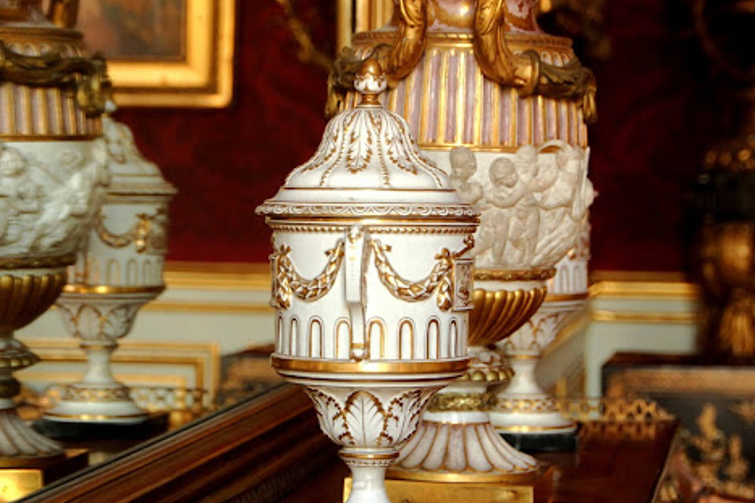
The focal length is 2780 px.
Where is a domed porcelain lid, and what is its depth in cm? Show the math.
Pixel: (367, 167)
Endpoints: (295, 169), (447, 175)
Span in pixels = sqrt((447 - 295)^2 + (175 - 169)^2) = 152 px
Physical span ≈ 10.3 cm
Distance from the camera = focal length * physical span / span in pixels = 2780 * 10.3 / 152 = 188.4 cm
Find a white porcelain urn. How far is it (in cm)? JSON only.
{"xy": [369, 316], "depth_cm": 186.7}
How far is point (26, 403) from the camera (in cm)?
189.9
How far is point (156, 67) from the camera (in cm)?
210.5
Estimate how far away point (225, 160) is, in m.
2.274
